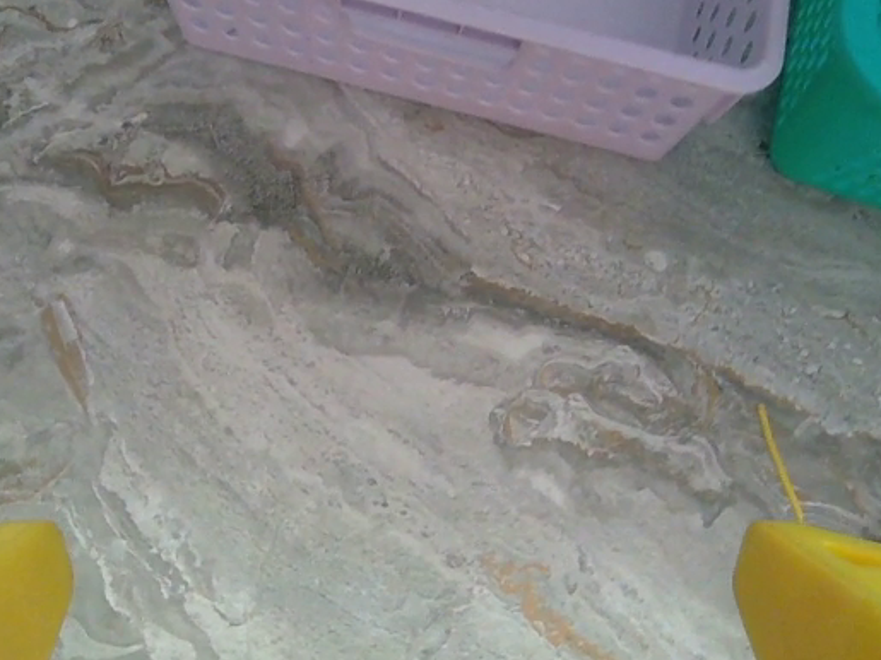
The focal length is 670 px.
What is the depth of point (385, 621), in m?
0.260
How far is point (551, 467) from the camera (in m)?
0.279
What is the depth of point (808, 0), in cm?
30.0
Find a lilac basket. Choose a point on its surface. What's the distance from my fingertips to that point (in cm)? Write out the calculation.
Where the fingertips would meet: at (400, 561), depth ≈ 9.3 cm
Lilac basket: at (486, 58), depth ≈ 26.8 cm
Forward = object depth - fingertip depth = 26.8 - 9.3 = 17.5 cm
Right of the fingertips ≈ 3.7 cm
Down from the fingertips ≈ -13.5 cm
Straight-line distance = √(forward² + right² + down²) = √(17.5² + 3.7² + (-13.5)²) = 22.4 cm
